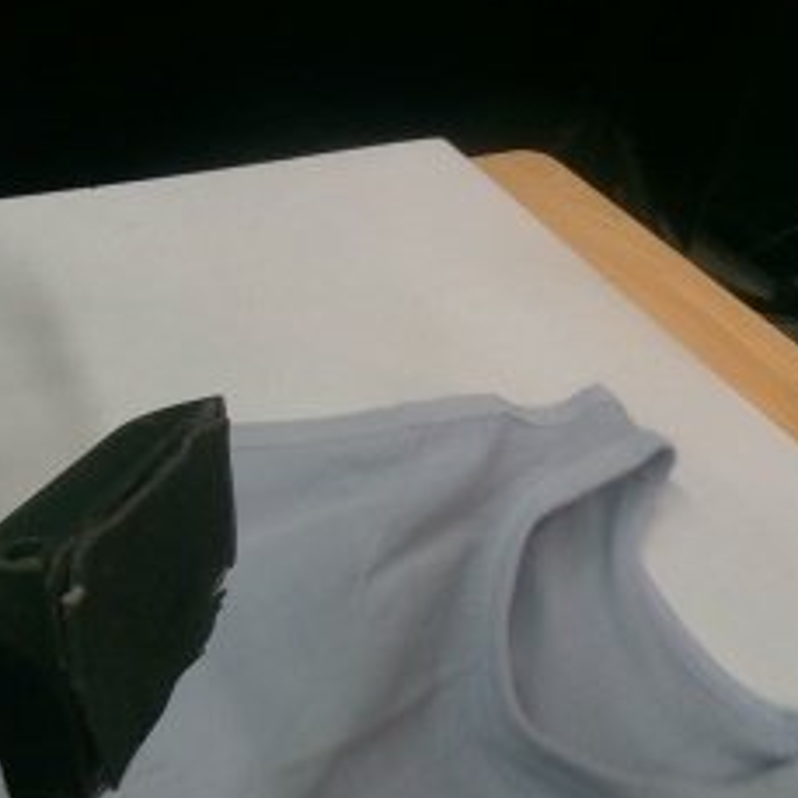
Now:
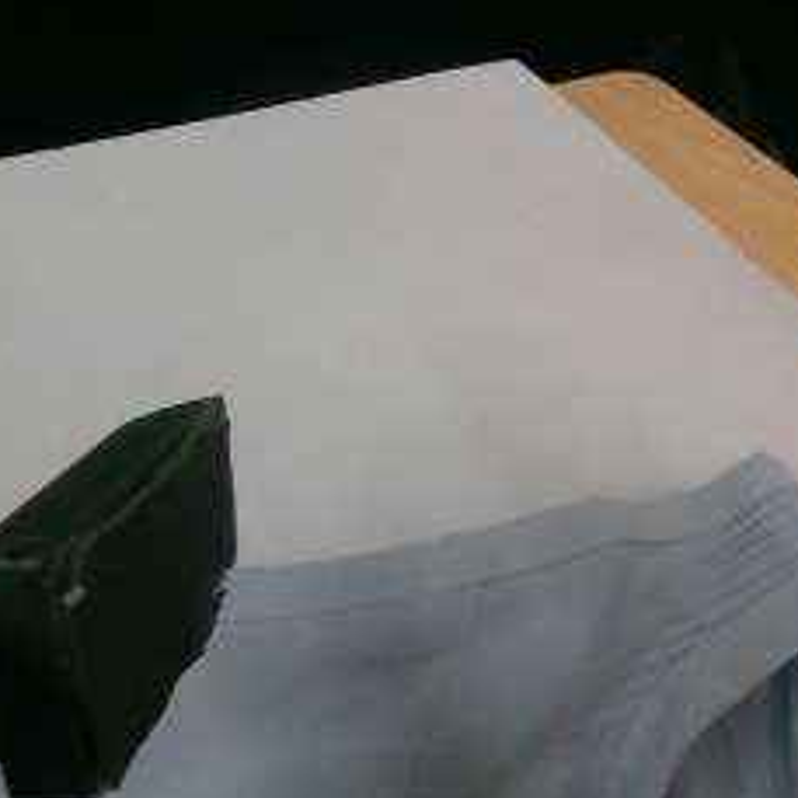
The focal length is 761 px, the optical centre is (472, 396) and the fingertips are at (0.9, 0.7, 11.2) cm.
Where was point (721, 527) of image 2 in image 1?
[568, 417]
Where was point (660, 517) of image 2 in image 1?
[531, 414]
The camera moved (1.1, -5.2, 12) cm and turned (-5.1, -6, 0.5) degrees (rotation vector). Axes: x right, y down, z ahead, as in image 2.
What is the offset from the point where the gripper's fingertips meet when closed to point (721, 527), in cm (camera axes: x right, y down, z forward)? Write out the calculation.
Match in image 1: (568, 417)
Lens distortion: small
With the camera's turn undone = (568, 417) rotated by (5.1, 6, -0.5) degrees = (651, 348)
Shift in y = 348 - 527 = -179 px
Pixels from centre = 348 - 396 = -48 px
Depth = (focal length * move down - pixels from centre * move ahead) / shift = (761 * (-5.2) - (-48) * 12) / (-179) = (-3957.2 - (-576)) / (-179) = -3381.2 / (-179) = 18.9 cm
Right of the camera = (x - centre x) * depth / focal length = (721 - 472) * 18.9 / 761 = 6.2 cm
Down from the camera = (y - centre y) * depth / focal length = (527 - 396) * 18.9 / 761 = 3.3 cm
From the fingertips = (right, down, depth) - fingertips = (6.2, 3.3, 18.9) - (0.9, 0.7, 11.2) = (5.3, 2.6, 7.7) cm
Is that point where the fingertips would close? no
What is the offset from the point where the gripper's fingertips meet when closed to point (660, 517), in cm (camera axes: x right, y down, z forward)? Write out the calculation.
Match in image 1: (531, 414)
Lens distortion: small
With the camera's turn undone = (531, 414) rotated by (5.1, 6, -0.5) degrees = (612, 345)
Shift in y = 345 - 517 = -172 px
Pixels from centre = 345 - 396 = -51 px
Depth = (focal length * move down - pixels from centre * move ahead) / shift = (761 * (-5.2) - (-51) * 12) / (-172) = (-3957.2 - (-612)) / (-172) = -3345.2 / (-172) = 19.4 cm
Right of the camera = (x - centre x) * depth / focal length = (660 - 472) * 19.4 / 761 = 4.8 cm
Down from the camera = (y - centre y) * depth / focal length = (517 - 396) * 19.4 / 761 = 3.1 cm
From the fingertips = (right, down, depth) - fingertips = (4.8, 3.1, 19.4) - (0.9, 0.7, 11.2) = (3.9, 2.4, 8.2) cm
Is that point where the fingertips would close? no
